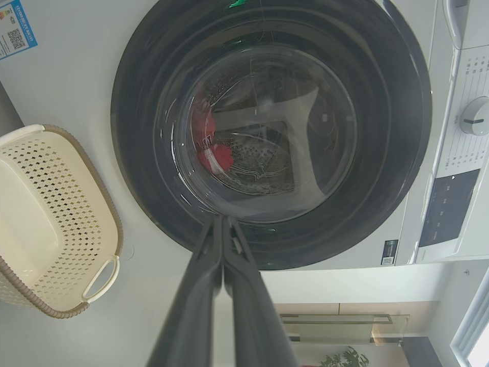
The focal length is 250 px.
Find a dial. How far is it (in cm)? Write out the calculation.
Location: (480, 116)
Edge pixels: (475, 135), (488, 96)
Apparent span = √((488 - 475)² + (135 - 96)²) = 41 px
Physical span ≈ 4.9 cm
Distance from the camera = focal length · physical span / apparent span = 250 · 4.9 / 41 = 29.9 cm
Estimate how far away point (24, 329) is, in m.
0.442
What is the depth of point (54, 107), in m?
0.390
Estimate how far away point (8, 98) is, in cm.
39.8
